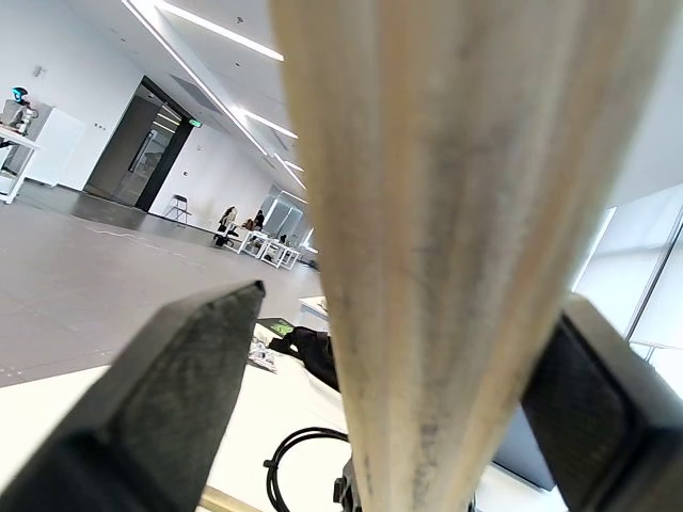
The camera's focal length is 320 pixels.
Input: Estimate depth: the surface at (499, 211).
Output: 5.8 cm
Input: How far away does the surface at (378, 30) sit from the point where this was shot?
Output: 4.5 cm
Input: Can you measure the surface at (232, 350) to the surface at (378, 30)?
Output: 6.9 cm
